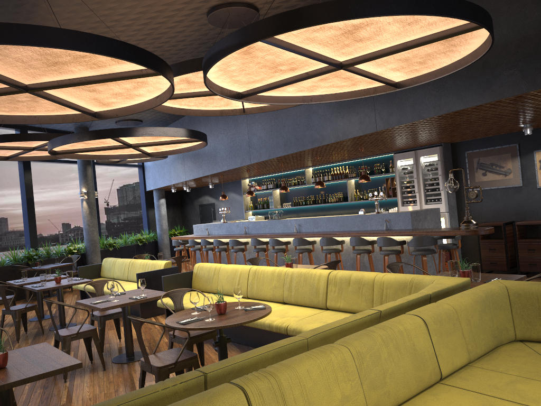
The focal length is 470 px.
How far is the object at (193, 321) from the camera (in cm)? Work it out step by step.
Endpoints: (178, 323), (204, 317)
Physical size ≈ 24.3 cm
Size in pixels = √((204 − 178)² + (323 − 317)²) = 27 px
Distance = focal length × physical size / size in pixels = 470 × 24.3 / 27 = 423.0 cm
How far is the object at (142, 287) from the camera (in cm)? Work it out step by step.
Endpoints: (141, 278), (143, 296)
Physical size ≈ 22.8 cm
Size in pixels = √((143 − 141)² + (296 − 278)²) = 18 px
Distance = focal length × physical size / size in pixels = 470 × 22.8 / 18 = 595.3 cm
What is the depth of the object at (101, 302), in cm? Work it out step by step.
Endpoints: (91, 303), (110, 299)
Physical size ≈ 23.7 cm
Size in pixels = √((110 − 91)² + (303 − 299)²) = 19 px
Distance = focal length × physical size / size in pixels = 470 × 23.7 / 19 = 586.3 cm
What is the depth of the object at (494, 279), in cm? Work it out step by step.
Endpoints: (484, 281), (501, 278)
Physical size ≈ 17.4 cm
Size in pixels = √((501 − 484)² + (281 − 278)²) = 17 px
Distance = focal length × physical size / size in pixels = 470 × 17.4 / 17 = 481.1 cm
